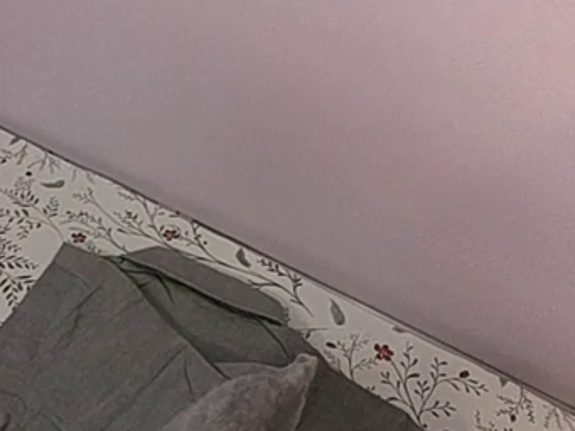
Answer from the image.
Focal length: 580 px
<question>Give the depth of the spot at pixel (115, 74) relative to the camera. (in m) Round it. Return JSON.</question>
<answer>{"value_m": 0.54}</answer>
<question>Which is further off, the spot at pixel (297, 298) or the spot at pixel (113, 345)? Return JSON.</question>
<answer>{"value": "spot at pixel (297, 298)"}</answer>
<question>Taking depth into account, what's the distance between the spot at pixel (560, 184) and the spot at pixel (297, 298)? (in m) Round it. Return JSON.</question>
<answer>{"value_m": 0.26}</answer>
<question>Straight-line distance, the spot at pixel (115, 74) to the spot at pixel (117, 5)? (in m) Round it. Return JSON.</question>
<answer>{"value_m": 0.08}</answer>
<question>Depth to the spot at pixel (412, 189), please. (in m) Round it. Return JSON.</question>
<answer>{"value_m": 0.46}</answer>
